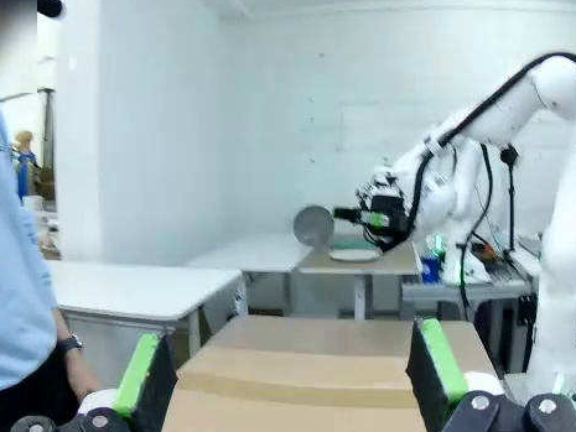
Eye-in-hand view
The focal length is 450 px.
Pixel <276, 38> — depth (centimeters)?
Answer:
288.0 cm
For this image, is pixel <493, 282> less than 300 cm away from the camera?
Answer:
yes
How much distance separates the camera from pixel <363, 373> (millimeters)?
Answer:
556 mm
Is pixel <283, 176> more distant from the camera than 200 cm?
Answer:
yes
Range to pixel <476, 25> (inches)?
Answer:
101.1 in
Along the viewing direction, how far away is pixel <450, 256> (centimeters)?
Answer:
178.3 cm
